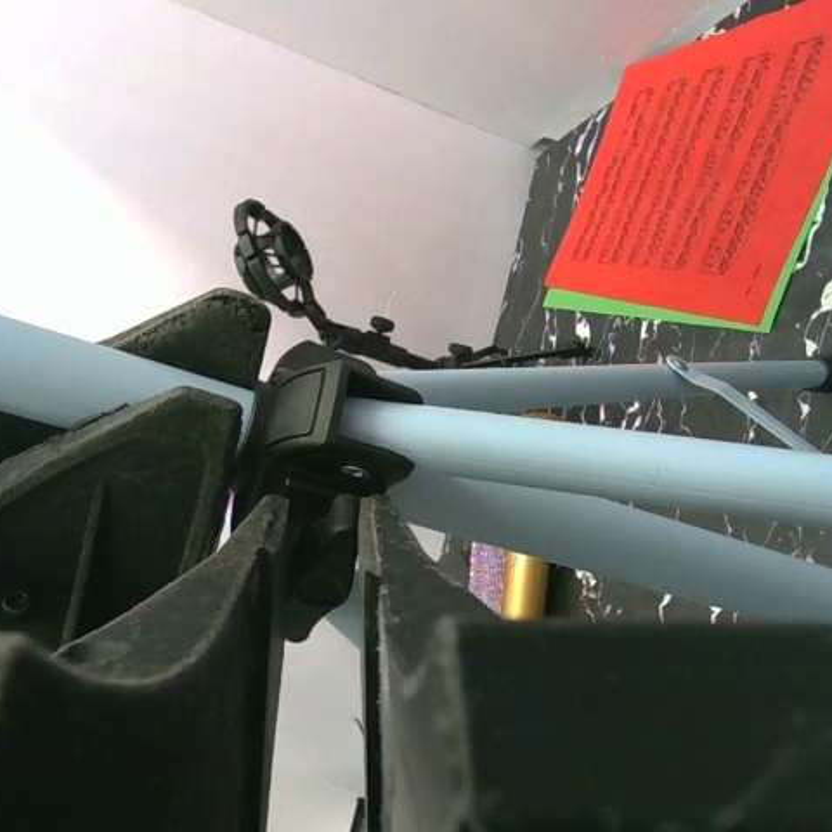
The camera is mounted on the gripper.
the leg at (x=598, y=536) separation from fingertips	0.075 metres
